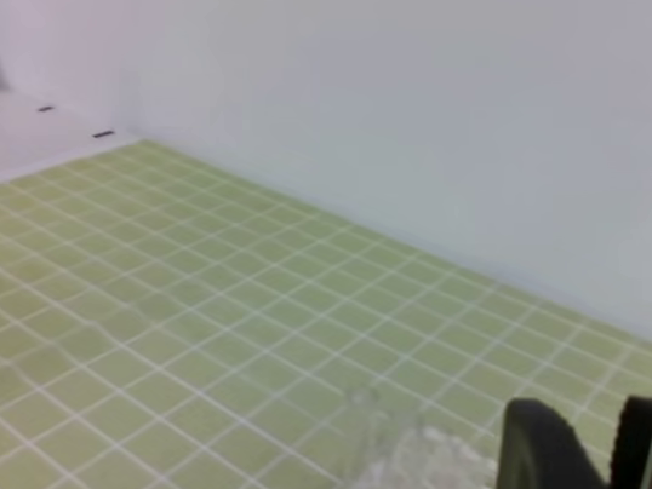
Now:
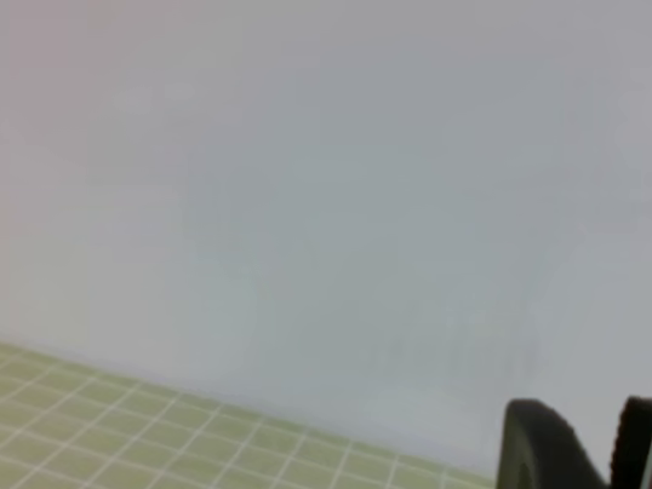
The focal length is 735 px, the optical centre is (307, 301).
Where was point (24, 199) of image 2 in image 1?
[404, 83]
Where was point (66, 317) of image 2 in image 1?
[428, 208]
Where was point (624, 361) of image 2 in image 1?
out of view
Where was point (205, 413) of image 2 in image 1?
[569, 325]
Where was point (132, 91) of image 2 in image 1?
out of view
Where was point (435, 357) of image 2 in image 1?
out of view
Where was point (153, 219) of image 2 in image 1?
[540, 109]
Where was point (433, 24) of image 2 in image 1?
out of view
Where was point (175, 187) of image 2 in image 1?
[573, 73]
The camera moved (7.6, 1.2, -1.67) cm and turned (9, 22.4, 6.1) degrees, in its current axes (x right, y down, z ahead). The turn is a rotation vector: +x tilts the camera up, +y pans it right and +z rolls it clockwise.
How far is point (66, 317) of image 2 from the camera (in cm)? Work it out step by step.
Match in image 1: (428, 208)
Lens distortion: small
With the camera's turn undone = (428, 208) rotated by (-9, -22.4, -6.1) degrees = (132, 328)
Shift in x = 132 − 66 = 66 px
Pixels from centre = 132 − 307 = -175 px
Depth = (focal length × move right − pixels from centre × move ahead) ÷ shift = (735 × 7.6 − (-175) × (-1.67)) ÷ 66 = (5586 − 292.25) ÷ 66 = 5293.75 ÷ 66 = 80.2 cm
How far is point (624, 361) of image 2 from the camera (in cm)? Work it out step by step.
Match in image 1: out of view, so can't triangulate
Estimated depth ≈ 65.8 cm
